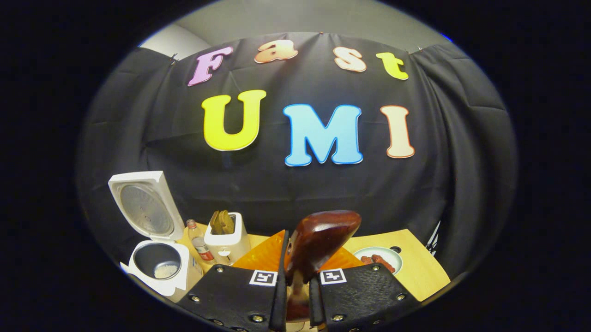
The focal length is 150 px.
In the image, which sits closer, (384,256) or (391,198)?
(384,256)

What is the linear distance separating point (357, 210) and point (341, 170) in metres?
0.238

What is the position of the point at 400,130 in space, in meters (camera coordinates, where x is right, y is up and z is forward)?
(0.526, 0.224, 0.603)

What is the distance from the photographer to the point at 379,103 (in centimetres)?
59.9

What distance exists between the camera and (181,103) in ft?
1.812

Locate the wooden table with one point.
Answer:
(420, 272)

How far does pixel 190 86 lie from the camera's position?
54.6cm

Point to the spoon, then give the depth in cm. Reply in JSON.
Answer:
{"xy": [323, 235], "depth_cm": 5.6}

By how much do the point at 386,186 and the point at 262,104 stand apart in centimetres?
73.9

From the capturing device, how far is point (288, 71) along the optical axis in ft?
1.924

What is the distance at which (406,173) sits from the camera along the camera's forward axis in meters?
0.620

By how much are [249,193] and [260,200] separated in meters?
0.062

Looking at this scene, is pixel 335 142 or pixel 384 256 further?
pixel 335 142

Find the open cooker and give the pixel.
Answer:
[157, 272]

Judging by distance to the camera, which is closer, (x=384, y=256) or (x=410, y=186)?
(x=384, y=256)

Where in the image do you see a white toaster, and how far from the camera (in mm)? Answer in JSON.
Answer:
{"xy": [226, 239], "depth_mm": 349}

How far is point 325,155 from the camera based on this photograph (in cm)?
64.0

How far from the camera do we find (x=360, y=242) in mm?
517

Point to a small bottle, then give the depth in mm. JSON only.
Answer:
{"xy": [197, 239], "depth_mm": 339}

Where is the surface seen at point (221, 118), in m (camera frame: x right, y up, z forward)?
(-0.356, 0.273, 0.599)

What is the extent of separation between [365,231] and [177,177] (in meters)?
1.059

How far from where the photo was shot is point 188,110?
0.571m
